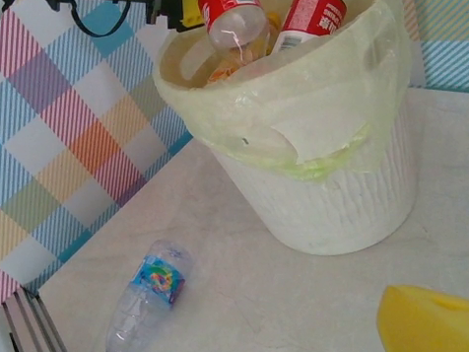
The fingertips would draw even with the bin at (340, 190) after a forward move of 29 cm.
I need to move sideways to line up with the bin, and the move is 17 cm to the right.
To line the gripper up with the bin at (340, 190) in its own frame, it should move 17 cm to the right and 14 cm down.
